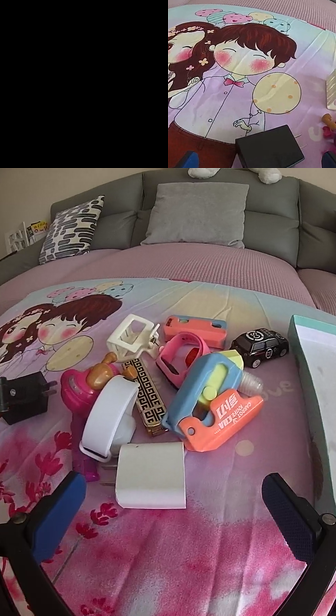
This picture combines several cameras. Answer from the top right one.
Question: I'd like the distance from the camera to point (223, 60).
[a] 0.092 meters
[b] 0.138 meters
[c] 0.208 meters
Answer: c

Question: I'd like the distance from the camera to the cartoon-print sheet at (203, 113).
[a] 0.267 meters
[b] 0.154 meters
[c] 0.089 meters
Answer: b

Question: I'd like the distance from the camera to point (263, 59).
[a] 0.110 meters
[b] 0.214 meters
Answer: b

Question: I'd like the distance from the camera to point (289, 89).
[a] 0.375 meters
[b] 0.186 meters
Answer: b

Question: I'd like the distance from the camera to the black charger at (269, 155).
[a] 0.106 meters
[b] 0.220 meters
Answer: a

